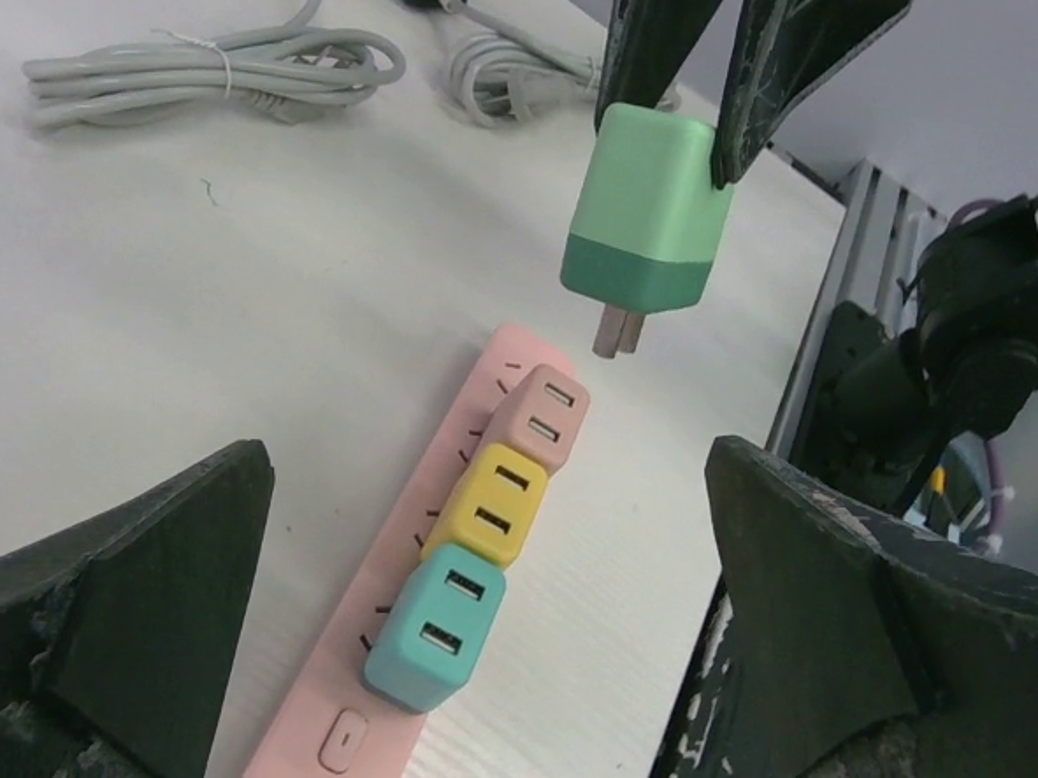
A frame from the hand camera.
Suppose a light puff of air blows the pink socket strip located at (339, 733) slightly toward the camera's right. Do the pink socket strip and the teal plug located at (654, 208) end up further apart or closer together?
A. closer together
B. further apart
A
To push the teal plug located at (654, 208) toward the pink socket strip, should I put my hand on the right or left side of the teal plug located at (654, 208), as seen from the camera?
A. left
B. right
B
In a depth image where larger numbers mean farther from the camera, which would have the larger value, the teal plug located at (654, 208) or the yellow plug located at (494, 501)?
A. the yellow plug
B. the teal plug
A
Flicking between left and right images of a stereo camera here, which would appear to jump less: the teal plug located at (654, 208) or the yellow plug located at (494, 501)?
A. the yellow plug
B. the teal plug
A
